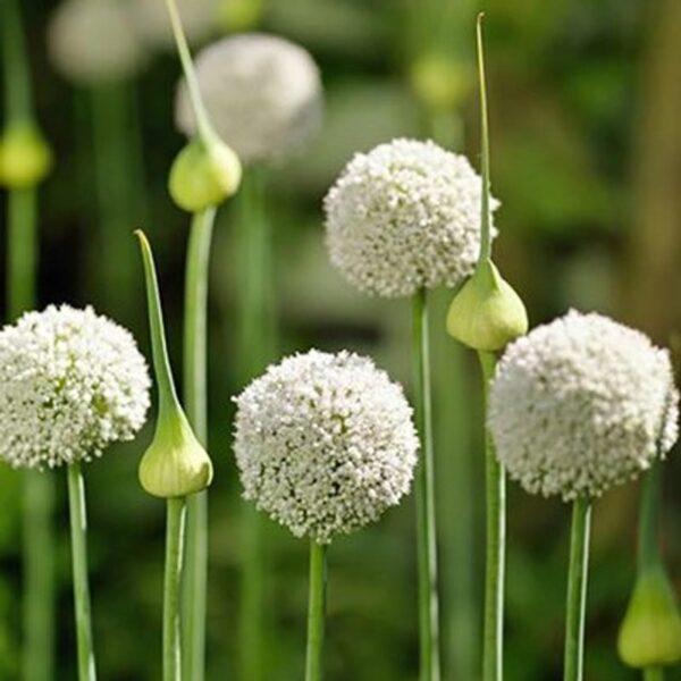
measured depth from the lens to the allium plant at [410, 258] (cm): 106
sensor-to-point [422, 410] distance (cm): 106
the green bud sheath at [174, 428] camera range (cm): 99
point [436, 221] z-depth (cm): 106
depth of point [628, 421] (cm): 92
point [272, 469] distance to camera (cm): 97
